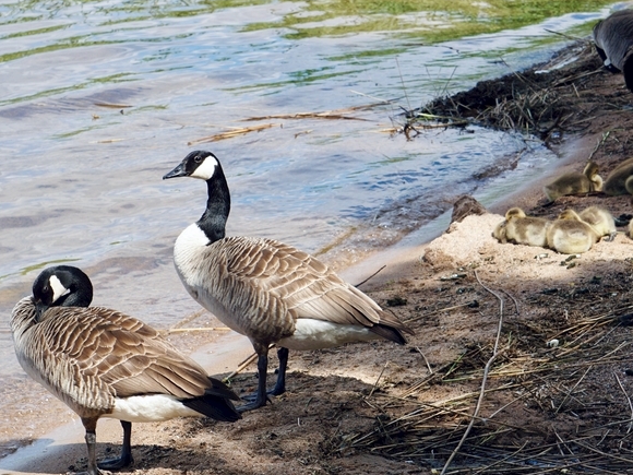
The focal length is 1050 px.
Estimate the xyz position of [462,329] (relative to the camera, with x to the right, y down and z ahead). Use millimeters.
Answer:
(905, 571, 6535)

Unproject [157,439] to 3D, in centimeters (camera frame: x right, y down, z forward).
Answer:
(-88, 112, 578)

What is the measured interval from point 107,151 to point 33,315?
6.33m

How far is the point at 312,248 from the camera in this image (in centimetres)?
908

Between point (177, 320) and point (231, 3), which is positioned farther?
point (231, 3)

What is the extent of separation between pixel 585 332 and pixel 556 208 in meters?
2.92

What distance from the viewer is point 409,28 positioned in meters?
17.0

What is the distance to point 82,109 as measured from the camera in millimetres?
13401

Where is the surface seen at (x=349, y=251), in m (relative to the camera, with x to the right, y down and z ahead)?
(0.28, 0.12, 8.98)

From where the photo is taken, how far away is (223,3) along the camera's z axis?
18600 mm

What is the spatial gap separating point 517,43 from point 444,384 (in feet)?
36.5

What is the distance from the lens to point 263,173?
11.2 metres

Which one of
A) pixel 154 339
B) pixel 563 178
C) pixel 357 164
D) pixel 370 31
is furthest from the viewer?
pixel 370 31

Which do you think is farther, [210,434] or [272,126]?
[272,126]

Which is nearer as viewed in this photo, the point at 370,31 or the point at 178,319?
the point at 178,319

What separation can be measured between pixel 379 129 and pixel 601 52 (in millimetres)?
2991

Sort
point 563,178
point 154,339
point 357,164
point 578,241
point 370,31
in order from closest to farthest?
point 154,339, point 578,241, point 563,178, point 357,164, point 370,31

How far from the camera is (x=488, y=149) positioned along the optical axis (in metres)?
11.5

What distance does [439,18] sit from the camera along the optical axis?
17666mm

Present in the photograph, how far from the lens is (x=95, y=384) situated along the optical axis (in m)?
5.11

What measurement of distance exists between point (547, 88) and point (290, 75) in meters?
3.66

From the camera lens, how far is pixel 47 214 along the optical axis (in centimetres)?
993

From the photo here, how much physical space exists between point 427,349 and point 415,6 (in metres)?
13.1
